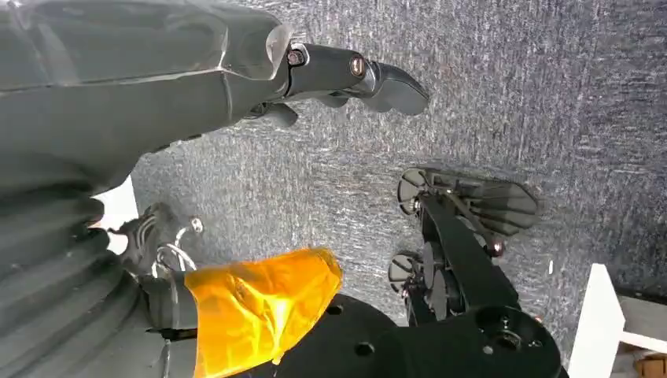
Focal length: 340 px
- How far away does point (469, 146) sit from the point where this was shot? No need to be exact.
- 60 centimetres, roughly.
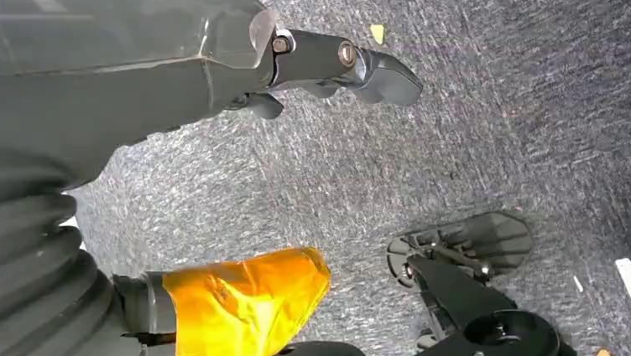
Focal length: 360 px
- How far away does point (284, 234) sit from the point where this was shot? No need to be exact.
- 81 centimetres, roughly.
